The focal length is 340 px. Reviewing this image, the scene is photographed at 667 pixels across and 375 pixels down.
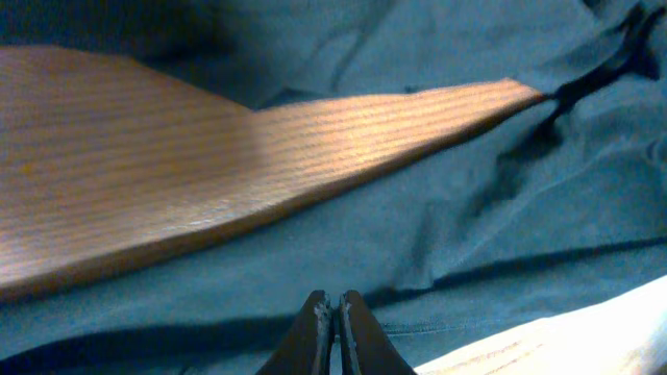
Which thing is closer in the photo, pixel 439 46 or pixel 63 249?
pixel 63 249

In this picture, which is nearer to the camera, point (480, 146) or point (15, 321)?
point (15, 321)

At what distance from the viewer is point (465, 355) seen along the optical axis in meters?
0.21

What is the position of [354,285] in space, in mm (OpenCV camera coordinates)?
(10, 51, 175)

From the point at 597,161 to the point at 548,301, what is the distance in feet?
0.34

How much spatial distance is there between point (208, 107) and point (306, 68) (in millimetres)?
46

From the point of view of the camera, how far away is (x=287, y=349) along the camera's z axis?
0.06m

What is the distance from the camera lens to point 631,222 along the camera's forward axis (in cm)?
25.2

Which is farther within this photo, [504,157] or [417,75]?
[504,157]

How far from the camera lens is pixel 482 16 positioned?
0.18m

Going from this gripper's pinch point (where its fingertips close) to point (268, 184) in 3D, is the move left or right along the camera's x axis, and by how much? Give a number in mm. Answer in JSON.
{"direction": "left", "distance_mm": 30}

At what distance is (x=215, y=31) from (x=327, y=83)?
52mm

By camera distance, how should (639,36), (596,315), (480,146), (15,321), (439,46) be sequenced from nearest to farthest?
(15,321)
(439,46)
(480,146)
(639,36)
(596,315)

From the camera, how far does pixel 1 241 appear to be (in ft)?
0.38

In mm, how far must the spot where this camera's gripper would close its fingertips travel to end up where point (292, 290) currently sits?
72

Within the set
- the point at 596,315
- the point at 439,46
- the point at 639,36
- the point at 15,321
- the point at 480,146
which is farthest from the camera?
the point at 596,315

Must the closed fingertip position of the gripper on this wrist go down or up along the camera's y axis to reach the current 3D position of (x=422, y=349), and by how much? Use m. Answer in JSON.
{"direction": "down", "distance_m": 0.060}

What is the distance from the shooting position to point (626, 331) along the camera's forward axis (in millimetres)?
280

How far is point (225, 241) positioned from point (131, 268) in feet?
0.12

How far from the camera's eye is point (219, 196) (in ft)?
0.48

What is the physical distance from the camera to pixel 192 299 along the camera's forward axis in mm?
143

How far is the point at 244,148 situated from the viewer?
5.85 inches

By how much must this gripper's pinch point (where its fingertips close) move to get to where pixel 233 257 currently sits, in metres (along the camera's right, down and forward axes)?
(-0.044, -0.003, 0.052)

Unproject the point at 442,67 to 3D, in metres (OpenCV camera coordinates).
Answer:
(0.057, -0.065, 0.182)

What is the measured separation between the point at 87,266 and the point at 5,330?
0.099 feet

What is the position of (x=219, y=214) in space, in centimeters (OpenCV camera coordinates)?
(-5.0, 1.1, 14.5)

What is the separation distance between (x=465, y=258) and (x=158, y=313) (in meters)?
0.16
